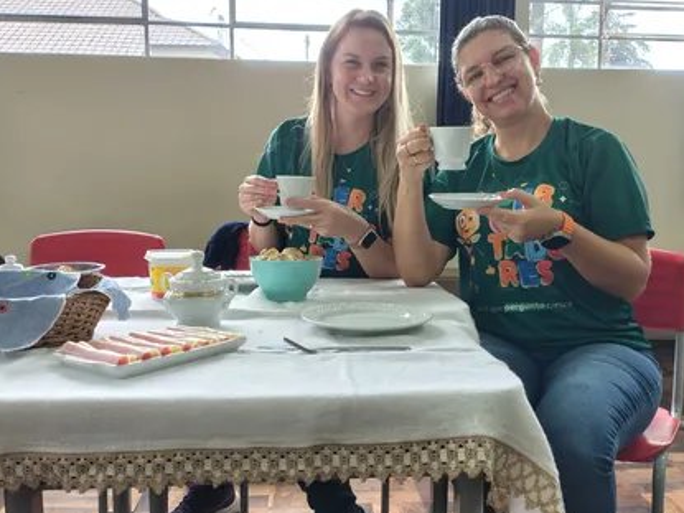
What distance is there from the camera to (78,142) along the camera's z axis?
3391 millimetres

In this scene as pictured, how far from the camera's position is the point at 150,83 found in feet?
11.1

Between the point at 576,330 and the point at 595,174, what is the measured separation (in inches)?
12.5

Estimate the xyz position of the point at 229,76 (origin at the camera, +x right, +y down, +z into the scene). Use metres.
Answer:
(-0.55, -0.88, 3.43)

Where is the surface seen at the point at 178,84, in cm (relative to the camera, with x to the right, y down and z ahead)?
(-79, -83, 341)

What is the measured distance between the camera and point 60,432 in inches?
28.8

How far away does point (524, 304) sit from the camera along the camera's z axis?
140 centimetres

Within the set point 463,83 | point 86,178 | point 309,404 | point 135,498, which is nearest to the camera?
point 309,404

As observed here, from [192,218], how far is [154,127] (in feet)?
1.54

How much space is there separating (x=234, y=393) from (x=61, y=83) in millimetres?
3012

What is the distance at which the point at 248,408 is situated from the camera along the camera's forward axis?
75 cm

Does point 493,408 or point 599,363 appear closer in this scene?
point 493,408

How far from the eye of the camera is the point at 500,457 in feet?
2.58

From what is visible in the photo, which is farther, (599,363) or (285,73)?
(285,73)

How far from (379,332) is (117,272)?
3.88 ft

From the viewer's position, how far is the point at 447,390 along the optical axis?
771mm

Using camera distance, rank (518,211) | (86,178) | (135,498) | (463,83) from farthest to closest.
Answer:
(86,178), (135,498), (463,83), (518,211)

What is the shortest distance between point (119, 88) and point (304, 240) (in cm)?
204

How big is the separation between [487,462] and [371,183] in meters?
1.10

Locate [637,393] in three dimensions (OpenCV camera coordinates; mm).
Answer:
(516, 239, 1213)

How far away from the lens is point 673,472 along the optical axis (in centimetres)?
220

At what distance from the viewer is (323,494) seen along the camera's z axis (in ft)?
5.04

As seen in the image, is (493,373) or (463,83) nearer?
(493,373)
